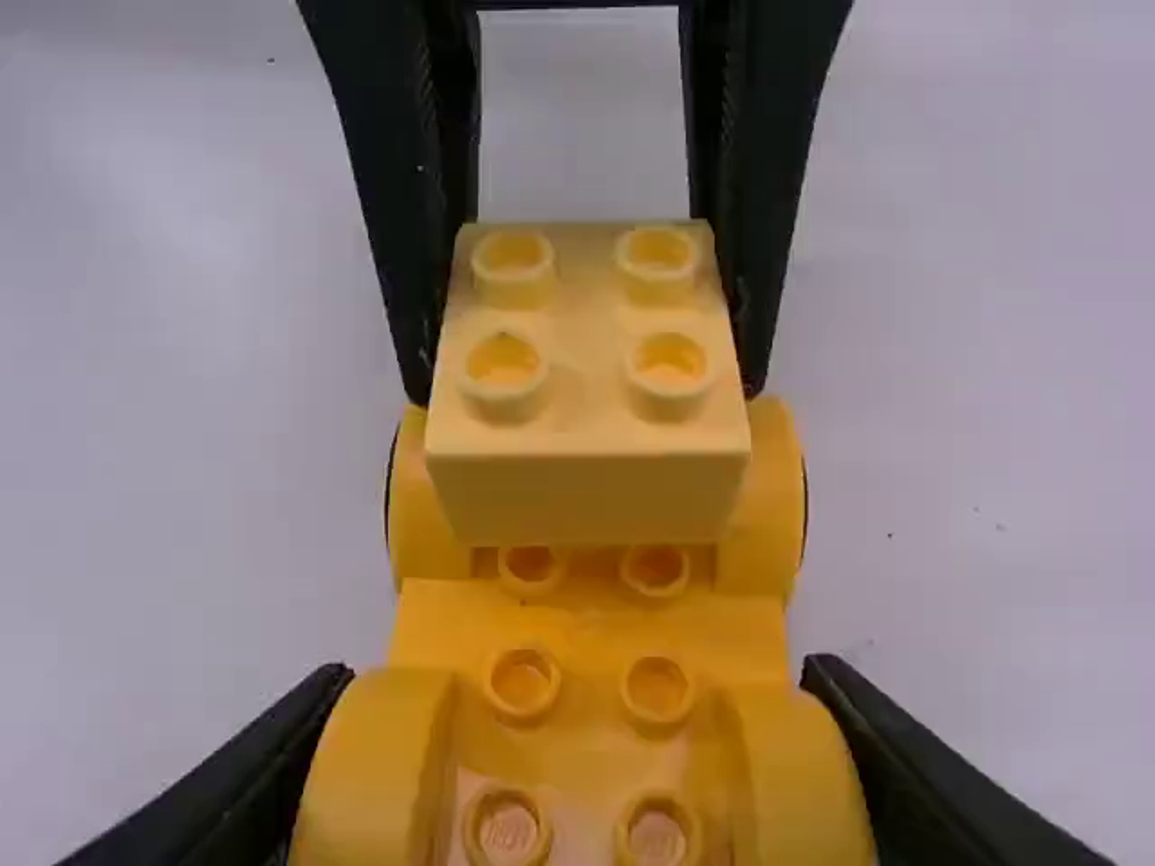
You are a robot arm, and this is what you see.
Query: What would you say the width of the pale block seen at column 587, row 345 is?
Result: around 1.3 inches
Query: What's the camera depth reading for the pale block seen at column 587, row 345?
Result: around 3.0 inches
